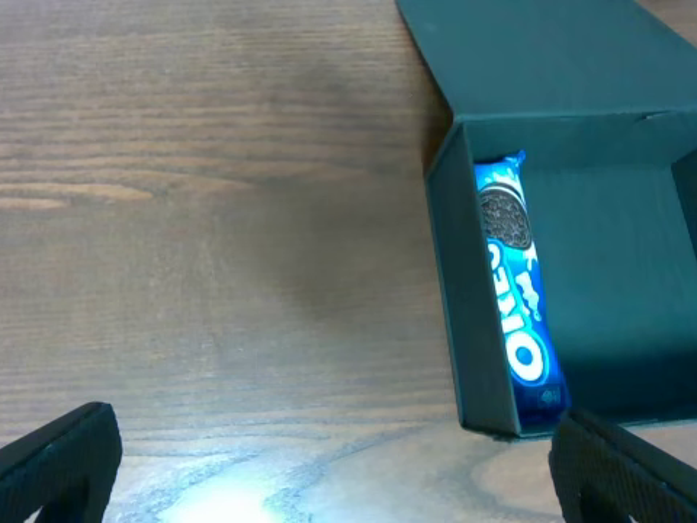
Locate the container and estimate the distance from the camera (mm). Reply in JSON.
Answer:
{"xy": [619, 87], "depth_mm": 303}

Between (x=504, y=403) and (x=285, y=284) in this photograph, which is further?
(x=285, y=284)

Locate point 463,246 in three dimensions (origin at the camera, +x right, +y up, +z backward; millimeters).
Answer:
(70, 9, -292)

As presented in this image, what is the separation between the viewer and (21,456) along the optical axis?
6.7 cm

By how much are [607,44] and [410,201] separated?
17.2 cm

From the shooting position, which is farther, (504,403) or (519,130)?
(519,130)

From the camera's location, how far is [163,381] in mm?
305

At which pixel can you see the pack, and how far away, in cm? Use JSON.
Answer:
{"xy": [513, 297], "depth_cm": 29.9}

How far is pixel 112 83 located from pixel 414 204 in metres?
0.249

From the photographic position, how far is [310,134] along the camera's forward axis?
14.11 inches

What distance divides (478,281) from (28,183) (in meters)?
0.317

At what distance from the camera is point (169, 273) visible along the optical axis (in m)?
0.322

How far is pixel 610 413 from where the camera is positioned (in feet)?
1.053

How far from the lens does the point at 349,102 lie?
36.8 cm

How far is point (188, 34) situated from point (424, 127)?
0.667ft

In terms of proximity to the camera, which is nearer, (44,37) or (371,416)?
(371,416)

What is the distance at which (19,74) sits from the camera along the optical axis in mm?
349

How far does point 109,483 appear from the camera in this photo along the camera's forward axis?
9.2 centimetres

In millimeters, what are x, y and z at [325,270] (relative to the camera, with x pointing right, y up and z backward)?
(-16, -7, -333)
